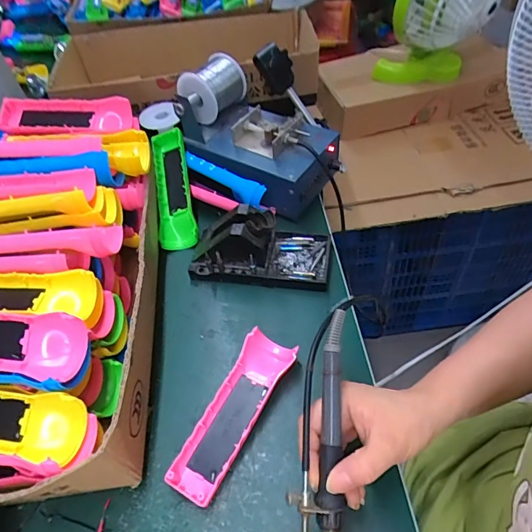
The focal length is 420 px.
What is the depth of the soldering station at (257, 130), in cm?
54.0
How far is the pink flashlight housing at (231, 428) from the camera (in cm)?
37.7
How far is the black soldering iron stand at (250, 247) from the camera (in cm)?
47.5
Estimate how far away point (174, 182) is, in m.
0.516
